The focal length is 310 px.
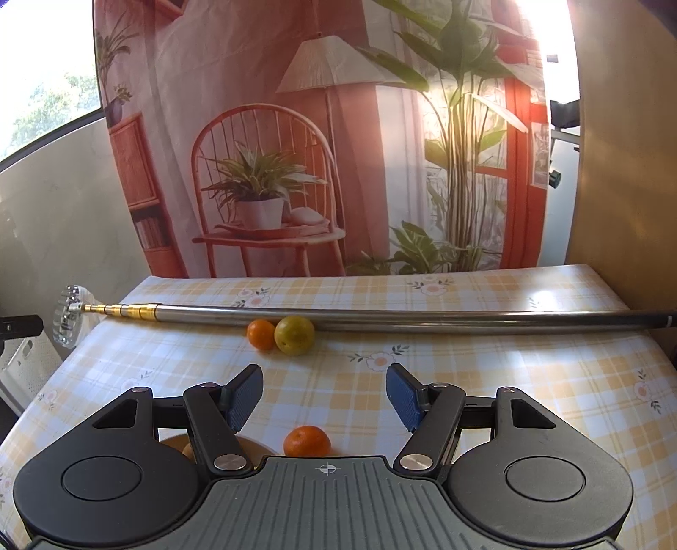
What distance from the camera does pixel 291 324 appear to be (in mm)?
355

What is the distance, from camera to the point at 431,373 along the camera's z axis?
314mm

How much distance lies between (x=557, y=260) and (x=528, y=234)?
12.3 centimetres

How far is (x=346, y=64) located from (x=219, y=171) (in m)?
0.427

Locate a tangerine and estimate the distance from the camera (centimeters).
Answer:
(307, 440), 23.8 centimeters

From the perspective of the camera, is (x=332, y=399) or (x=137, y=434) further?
(x=332, y=399)

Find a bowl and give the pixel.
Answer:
(250, 444)

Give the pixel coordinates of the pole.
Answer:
(423, 317)

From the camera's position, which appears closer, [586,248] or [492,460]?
[492,460]

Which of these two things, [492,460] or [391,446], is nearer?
[492,460]

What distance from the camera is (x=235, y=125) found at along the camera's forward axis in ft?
2.238

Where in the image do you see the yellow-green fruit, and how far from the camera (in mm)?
(294, 335), 350 mm

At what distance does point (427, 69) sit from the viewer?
19.91 inches

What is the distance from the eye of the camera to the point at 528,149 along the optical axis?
0.527 metres

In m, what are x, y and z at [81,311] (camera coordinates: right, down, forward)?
(-0.515, 0.033, 0.528)

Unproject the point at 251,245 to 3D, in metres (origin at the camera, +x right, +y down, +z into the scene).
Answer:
(-0.204, -0.143, 0.872)

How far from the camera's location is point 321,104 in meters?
0.609

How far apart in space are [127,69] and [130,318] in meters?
0.772

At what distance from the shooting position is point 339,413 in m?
0.292

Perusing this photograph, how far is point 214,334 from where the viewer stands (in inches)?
16.78

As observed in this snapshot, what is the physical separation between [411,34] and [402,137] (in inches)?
9.58
